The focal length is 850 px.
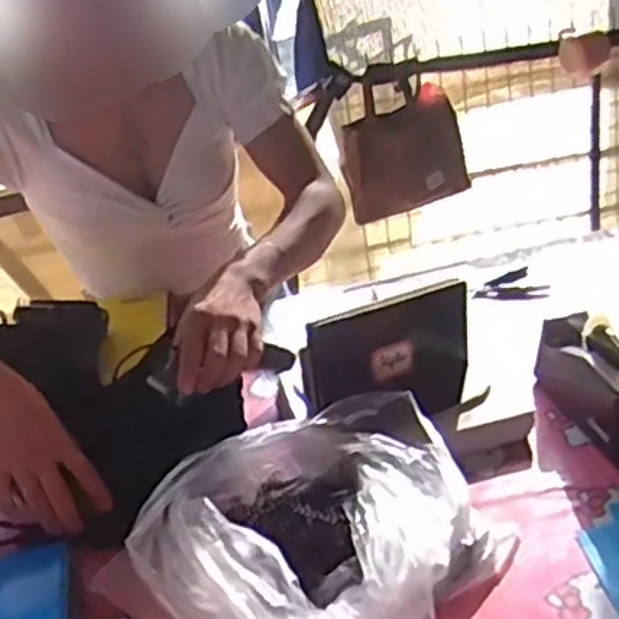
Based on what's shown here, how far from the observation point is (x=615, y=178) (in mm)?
2204

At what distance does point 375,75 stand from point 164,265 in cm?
91.3

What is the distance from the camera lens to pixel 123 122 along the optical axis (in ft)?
3.382

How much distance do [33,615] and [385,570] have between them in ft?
0.937

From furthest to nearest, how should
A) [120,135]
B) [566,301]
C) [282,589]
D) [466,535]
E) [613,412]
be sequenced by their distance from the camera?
1. [566,301]
2. [120,135]
3. [613,412]
4. [466,535]
5. [282,589]

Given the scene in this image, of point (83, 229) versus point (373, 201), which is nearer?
point (83, 229)

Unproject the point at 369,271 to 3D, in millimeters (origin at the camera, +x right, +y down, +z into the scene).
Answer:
(149, -95, 2089)

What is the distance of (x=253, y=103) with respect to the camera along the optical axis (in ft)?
3.612

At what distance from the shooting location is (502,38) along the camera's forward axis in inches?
78.15

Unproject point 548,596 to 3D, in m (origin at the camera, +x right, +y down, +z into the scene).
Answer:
(0.210, 0.252, 0.731)

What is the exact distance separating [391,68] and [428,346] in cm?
108.5

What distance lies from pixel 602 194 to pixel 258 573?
1.812 m

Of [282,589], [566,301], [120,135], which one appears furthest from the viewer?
[566,301]

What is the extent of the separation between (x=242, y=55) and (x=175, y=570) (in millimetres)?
651

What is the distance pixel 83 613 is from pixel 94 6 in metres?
0.623

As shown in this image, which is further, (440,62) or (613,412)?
(440,62)

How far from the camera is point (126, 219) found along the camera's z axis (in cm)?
112.9

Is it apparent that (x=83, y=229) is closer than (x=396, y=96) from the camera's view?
Yes

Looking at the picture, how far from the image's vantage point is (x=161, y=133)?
1.052 m

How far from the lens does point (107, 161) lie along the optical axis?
41.96 inches

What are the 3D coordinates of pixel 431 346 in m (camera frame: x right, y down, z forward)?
(0.145, 0.044, 0.998)

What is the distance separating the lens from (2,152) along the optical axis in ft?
3.464

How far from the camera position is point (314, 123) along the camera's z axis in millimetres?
1894
